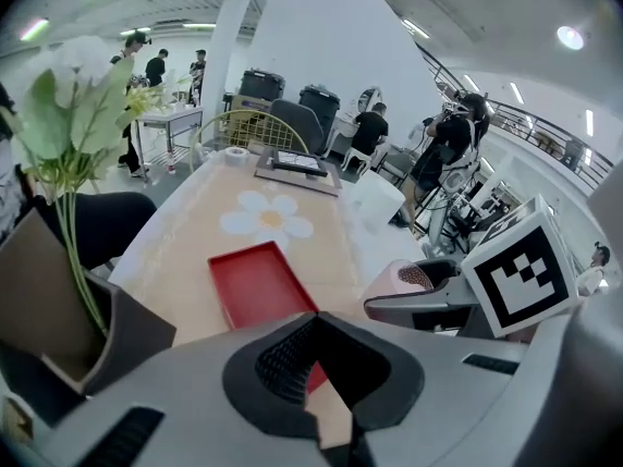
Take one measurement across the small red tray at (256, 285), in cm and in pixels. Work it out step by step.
Real size ≈ 10.7 cm
Edges: (219, 297), (296, 275)
Size in pixels = √((296 - 219)² + (297 - 275)²) = 80 px
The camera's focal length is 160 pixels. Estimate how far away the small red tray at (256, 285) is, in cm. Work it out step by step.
Distance from the camera = focal length × real size / size in pixels = 160 × 10.7 / 80 = 21.4 cm
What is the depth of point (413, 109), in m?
2.493
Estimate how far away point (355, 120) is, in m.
2.432
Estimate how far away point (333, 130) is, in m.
2.611
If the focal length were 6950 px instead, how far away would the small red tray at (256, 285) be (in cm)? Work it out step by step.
Distance from the camera = focal length × real size / size in pixels = 6950 × 10.7 / 80 = 929.6 cm
